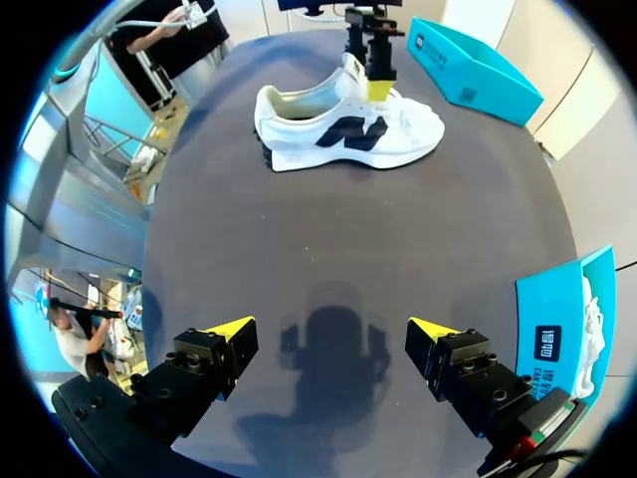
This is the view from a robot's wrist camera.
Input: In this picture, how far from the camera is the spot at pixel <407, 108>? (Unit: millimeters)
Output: 241 millimeters
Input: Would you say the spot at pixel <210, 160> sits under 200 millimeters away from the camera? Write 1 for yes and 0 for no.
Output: 0
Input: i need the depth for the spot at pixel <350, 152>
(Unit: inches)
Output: 10.7 inches
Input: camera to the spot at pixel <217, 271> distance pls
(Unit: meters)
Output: 0.261 meters
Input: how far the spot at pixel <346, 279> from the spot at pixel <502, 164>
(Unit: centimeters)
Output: 39.8 centimeters
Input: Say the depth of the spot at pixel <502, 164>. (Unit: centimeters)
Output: 30.4 centimeters
